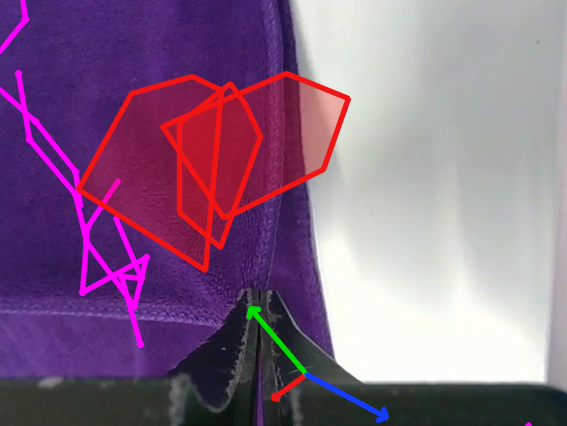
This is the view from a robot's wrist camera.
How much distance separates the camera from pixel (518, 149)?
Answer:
Approx. 16.9 cm.
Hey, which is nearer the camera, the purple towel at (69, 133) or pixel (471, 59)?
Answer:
Pixel (471, 59).
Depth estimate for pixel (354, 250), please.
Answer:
Approx. 20.4 cm.
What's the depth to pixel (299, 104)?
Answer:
Approx. 19.4 cm.
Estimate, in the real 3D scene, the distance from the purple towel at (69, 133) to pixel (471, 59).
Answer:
Approx. 17.2 cm.
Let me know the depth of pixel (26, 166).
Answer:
Approx. 23.4 cm.
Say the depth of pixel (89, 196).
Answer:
Approx. 21.6 cm.
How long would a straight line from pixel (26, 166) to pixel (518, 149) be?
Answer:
Approx. 21.5 cm.
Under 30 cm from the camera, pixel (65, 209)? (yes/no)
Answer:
Yes.
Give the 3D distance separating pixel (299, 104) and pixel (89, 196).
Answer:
Approx. 10.2 cm.
